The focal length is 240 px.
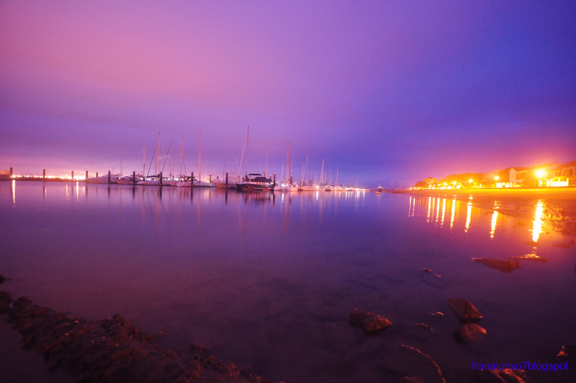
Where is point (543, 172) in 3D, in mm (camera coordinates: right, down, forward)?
(56944, -4149, 53000)

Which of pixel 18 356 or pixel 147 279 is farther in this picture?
pixel 147 279

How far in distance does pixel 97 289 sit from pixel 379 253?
25.8 ft

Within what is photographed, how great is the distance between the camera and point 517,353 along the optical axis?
334 cm

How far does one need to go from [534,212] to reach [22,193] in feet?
191

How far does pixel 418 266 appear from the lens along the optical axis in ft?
22.6

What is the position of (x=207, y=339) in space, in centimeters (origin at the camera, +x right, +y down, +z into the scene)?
(-115, 211, 339)

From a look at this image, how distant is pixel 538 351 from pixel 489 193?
180 ft

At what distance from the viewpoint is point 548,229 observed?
12.9 m

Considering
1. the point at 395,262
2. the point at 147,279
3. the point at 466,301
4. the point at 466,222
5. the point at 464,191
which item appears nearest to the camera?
the point at 466,301

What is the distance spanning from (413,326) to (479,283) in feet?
10.2

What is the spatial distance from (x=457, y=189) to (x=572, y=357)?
89.9 m

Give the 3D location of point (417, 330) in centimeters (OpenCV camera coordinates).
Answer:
(205, 221, 378)

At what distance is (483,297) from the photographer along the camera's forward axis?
499 centimetres

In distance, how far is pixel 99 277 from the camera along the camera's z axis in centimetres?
538

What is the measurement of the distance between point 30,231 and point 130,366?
11.1 m

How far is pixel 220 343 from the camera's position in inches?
130

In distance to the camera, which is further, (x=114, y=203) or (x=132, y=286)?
(x=114, y=203)

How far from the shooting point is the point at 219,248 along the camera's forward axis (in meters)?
8.27

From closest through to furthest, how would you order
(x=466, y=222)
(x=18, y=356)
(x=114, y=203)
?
(x=18, y=356) < (x=466, y=222) < (x=114, y=203)

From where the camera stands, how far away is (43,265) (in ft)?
19.7

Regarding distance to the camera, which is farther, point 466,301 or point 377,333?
point 466,301

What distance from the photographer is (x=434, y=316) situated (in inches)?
166
